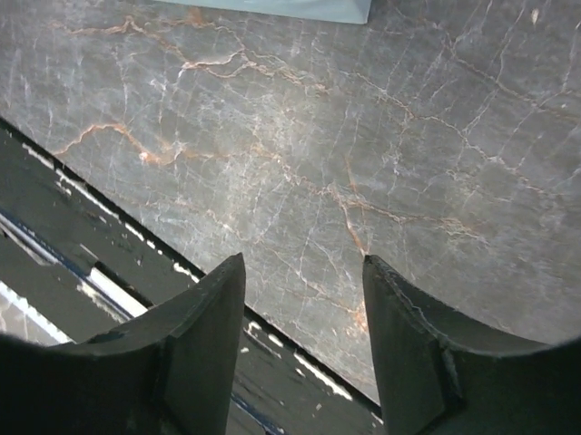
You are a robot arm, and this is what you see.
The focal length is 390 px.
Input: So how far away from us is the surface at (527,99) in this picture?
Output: 18.8 centimeters
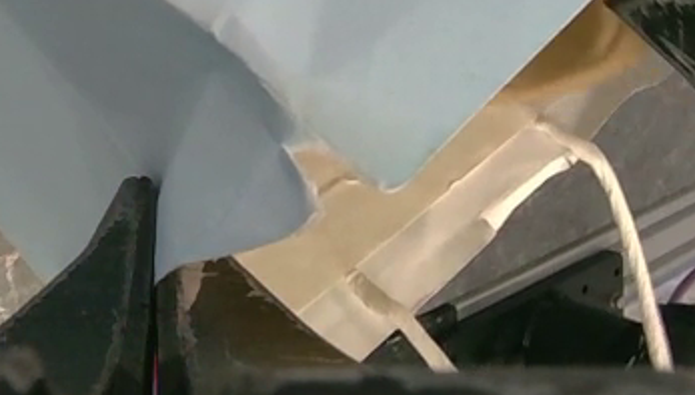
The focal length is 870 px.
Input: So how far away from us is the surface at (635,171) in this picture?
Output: 70.2 centimeters
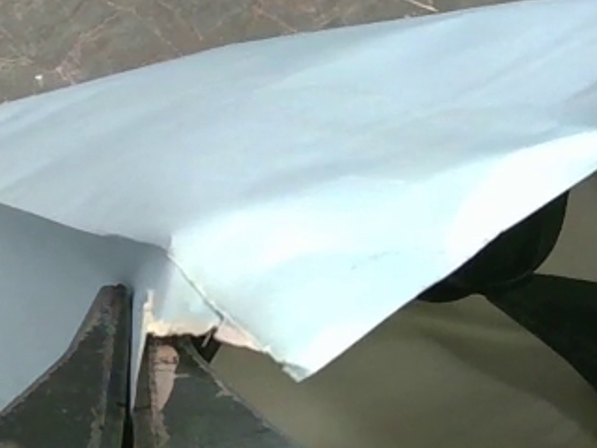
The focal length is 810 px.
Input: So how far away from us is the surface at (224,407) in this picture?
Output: 9.0 centimeters
